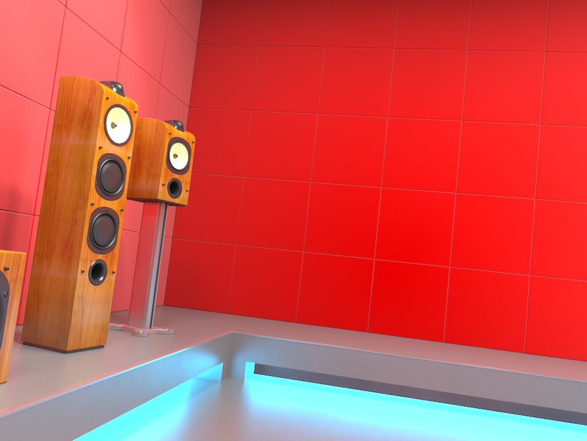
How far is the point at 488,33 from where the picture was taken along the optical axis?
3503 millimetres

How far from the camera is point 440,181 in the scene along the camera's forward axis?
11.4 ft

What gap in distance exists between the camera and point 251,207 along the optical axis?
3.70 metres

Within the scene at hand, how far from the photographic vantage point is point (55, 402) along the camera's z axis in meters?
1.34

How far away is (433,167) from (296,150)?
3.19ft

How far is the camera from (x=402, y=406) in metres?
2.59

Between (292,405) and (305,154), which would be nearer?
(292,405)

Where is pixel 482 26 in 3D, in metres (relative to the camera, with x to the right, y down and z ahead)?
(1.31, -1.34, 3.52)

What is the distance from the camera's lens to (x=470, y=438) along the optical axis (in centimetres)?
217

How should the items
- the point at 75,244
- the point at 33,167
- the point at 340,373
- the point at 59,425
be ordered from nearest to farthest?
the point at 59,425 → the point at 75,244 → the point at 33,167 → the point at 340,373

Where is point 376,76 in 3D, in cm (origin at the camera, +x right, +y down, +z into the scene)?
(59, -102, 362)

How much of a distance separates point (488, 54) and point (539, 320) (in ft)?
5.94

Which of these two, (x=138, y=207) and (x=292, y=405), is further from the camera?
(x=138, y=207)

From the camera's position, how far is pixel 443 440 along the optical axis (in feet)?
6.93

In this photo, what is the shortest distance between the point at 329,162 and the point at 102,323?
2084 mm

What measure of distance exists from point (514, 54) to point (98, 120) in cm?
282

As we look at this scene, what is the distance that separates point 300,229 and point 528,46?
78.3 inches

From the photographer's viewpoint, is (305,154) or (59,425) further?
(305,154)

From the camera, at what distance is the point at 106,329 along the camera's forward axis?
2014 millimetres

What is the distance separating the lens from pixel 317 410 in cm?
236

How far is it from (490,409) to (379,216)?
1389 mm

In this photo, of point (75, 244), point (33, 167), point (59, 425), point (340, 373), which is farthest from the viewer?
point (340, 373)

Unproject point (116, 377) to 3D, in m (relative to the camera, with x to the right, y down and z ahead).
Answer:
(-0.57, 0.51, 1.64)
